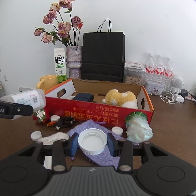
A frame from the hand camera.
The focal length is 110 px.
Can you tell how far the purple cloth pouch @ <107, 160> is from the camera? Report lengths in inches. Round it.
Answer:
About 8 in.
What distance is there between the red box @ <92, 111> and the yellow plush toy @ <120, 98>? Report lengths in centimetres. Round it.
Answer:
About 10 cm.
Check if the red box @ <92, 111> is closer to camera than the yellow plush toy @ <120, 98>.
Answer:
Yep.
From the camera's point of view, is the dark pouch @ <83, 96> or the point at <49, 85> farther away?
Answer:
The point at <49, 85>.
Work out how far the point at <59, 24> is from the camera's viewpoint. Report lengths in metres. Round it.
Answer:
About 0.51 m.
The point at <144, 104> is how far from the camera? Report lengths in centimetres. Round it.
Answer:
About 34 cm.
